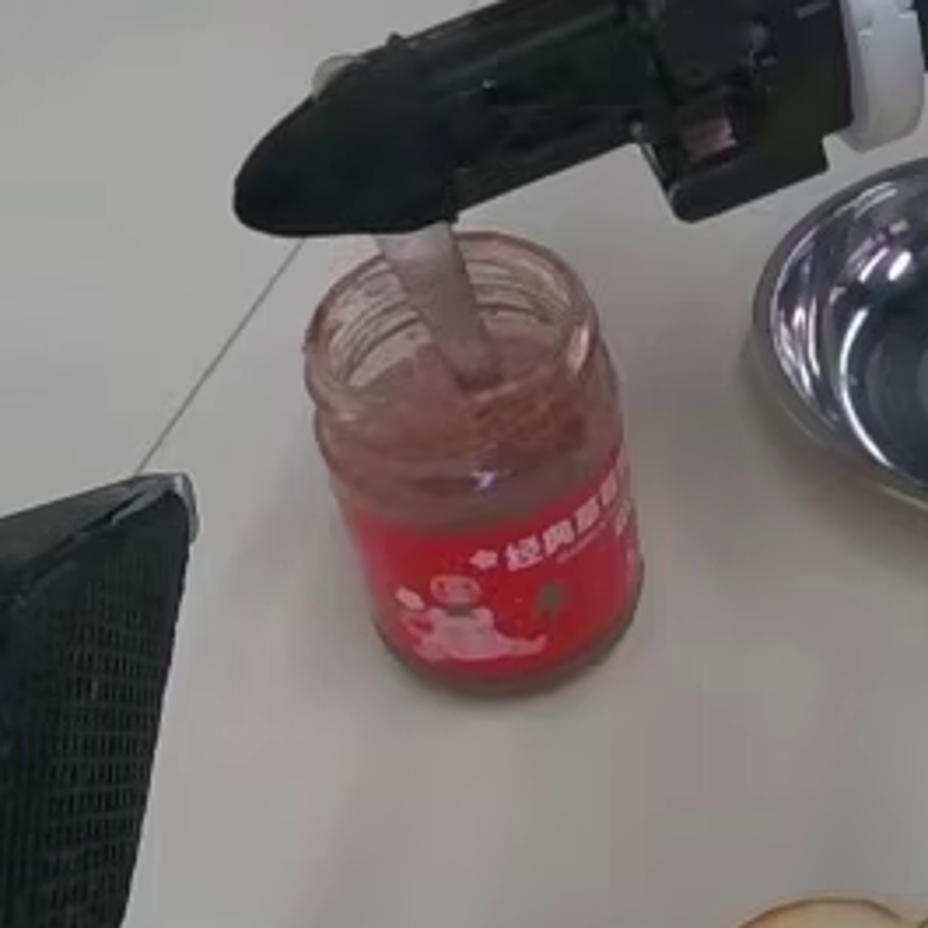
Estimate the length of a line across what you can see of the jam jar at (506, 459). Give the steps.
Actual size ≈ 5.3 cm
Edge pixels: (340, 507), (620, 428)
Apparent size = √((620 - 340)² + (507 - 428)²) = 291 px
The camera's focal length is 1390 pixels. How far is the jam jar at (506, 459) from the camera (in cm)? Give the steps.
Depth = focal length × actual size / apparent size = 1390 × 5.3 / 291 = 25.3 cm
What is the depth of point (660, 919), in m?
0.240
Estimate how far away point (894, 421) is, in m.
0.318
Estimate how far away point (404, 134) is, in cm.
22.2
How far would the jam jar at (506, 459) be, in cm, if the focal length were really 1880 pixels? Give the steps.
Depth = focal length × actual size / apparent size = 1880 × 5.3 / 291 = 34.2 cm
